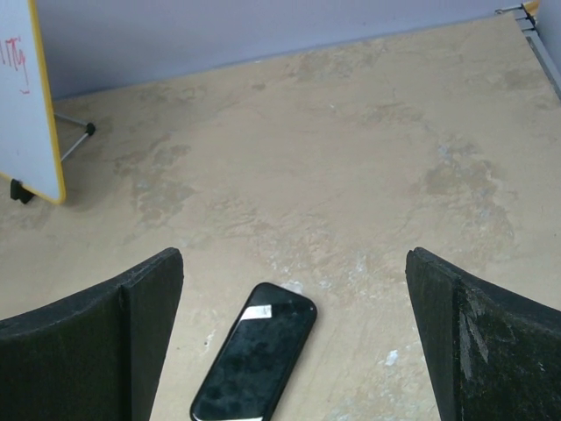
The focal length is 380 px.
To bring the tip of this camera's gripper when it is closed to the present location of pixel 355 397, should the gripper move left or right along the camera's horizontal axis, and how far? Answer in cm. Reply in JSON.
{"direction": "right", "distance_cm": 6.3}

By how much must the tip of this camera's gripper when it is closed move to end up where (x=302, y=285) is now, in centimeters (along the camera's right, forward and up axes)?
(1.9, 26.1, -6.3)

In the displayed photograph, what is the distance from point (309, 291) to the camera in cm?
40.5

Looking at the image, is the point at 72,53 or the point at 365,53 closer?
the point at 365,53

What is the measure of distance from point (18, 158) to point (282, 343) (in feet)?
1.533

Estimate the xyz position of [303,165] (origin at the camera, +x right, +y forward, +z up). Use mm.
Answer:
(31, 501, 59)

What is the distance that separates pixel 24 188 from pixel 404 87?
57.5cm

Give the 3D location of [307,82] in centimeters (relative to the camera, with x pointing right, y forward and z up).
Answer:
(4.2, 59.1, 19.8)

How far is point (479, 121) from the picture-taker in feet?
1.542

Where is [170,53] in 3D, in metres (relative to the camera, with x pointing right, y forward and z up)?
(-0.194, 0.686, 0.277)

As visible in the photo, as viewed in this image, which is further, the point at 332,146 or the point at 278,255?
the point at 332,146

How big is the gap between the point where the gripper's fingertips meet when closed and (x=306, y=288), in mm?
268

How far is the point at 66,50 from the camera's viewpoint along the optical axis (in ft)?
2.262

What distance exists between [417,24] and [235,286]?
0.506 meters

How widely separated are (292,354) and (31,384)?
31.9 cm

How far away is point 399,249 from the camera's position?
0.405 meters

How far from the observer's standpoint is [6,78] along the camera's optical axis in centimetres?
51.0

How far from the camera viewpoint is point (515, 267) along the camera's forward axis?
0.364 metres

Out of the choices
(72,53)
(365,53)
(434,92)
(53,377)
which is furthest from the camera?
(72,53)

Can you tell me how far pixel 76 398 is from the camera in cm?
8.0

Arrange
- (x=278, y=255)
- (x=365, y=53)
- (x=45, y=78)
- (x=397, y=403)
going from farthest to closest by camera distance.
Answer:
(x=365, y=53), (x=45, y=78), (x=278, y=255), (x=397, y=403)

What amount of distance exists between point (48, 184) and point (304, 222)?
1.178 feet

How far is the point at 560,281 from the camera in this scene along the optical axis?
0.346 metres

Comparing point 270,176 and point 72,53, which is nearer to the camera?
point 270,176

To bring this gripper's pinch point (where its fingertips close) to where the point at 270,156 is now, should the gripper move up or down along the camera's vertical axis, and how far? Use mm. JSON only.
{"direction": "up", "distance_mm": 91}

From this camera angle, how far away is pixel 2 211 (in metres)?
0.600

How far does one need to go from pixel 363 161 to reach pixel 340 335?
0.220 metres
